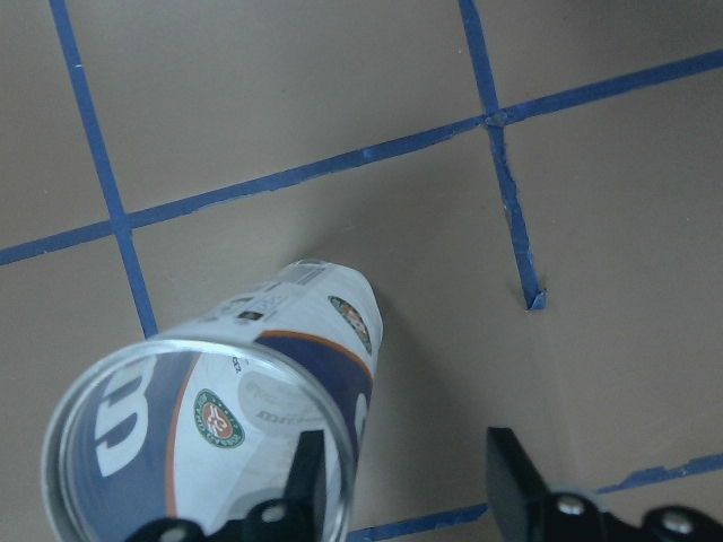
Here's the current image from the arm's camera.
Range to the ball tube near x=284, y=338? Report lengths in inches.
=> Maybe 7.1 inches.
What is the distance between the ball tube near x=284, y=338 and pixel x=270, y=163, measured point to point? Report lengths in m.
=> Close to 0.177 metres.
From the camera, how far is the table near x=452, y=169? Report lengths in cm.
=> I'd estimate 32.0 centimetres.
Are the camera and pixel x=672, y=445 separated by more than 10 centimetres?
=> Yes
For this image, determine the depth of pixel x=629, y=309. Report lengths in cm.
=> Looks like 31.9 centimetres.
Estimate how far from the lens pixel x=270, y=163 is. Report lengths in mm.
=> The depth is 329 millimetres.
